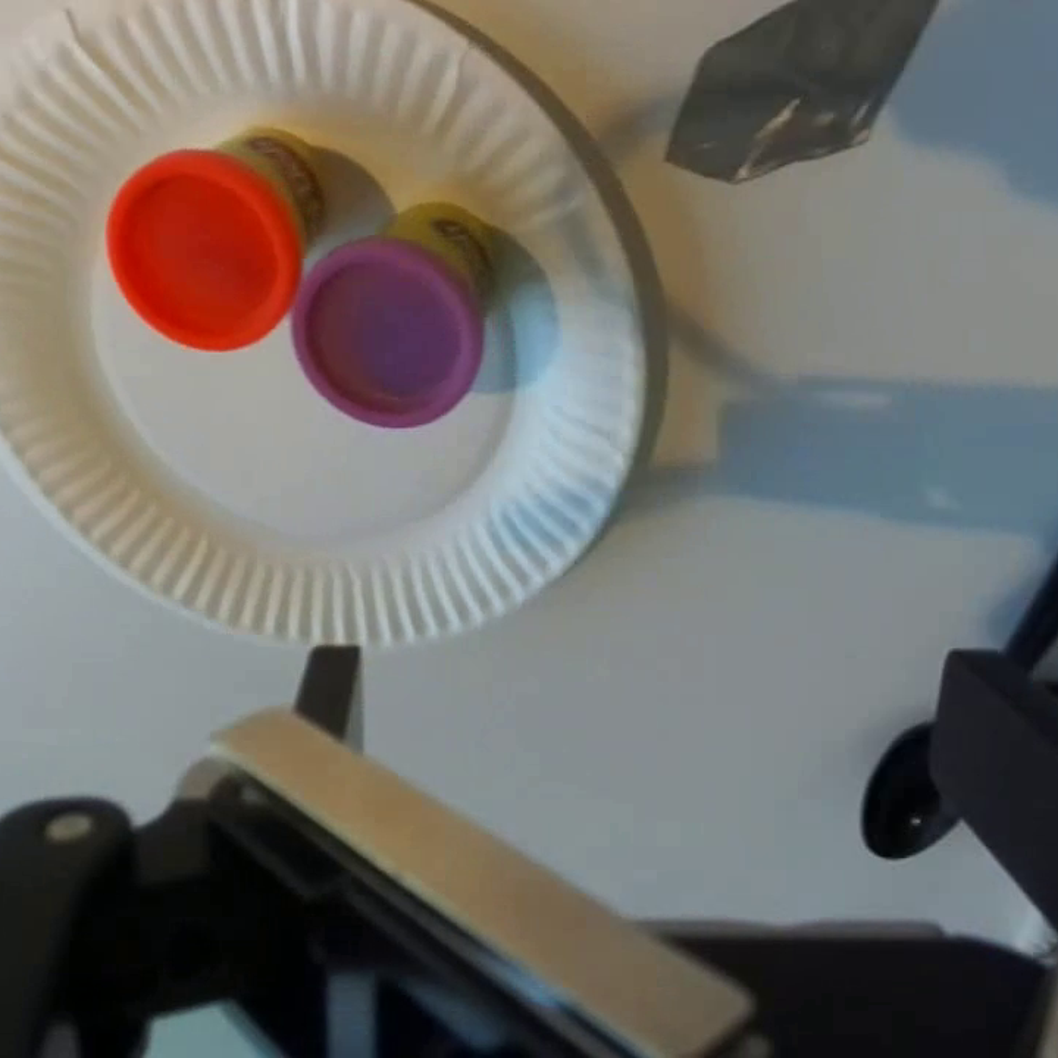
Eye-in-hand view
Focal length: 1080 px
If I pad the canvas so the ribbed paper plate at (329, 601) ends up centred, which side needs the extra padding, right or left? Left
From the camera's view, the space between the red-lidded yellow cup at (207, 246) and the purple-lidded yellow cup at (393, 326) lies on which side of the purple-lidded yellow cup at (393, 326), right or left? Left
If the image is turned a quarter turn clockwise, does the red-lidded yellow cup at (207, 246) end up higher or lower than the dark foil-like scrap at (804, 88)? Higher
